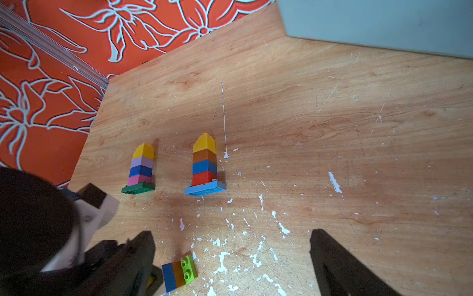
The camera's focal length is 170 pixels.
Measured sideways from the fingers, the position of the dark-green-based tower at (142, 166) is 20 cm to the left.
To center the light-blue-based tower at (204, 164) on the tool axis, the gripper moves 5 cm to the left and 7 cm down.
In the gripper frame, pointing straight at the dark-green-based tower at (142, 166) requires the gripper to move down.
